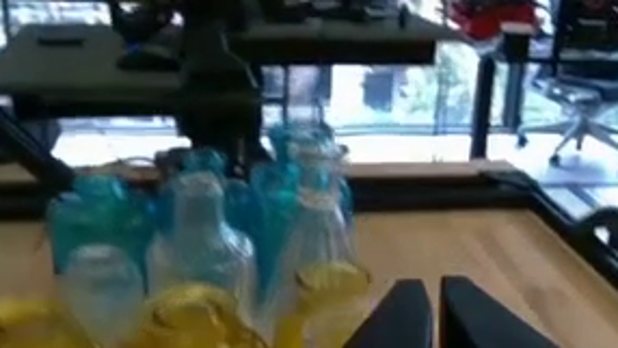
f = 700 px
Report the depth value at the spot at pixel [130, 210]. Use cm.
46.5 cm.
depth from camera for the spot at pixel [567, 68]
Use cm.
272.4 cm.
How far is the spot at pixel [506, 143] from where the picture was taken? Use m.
3.791 m.
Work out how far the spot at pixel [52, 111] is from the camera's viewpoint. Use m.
1.111 m.
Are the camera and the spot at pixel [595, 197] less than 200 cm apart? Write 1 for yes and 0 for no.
0
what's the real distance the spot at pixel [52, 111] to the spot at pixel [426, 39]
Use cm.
61.3 cm.
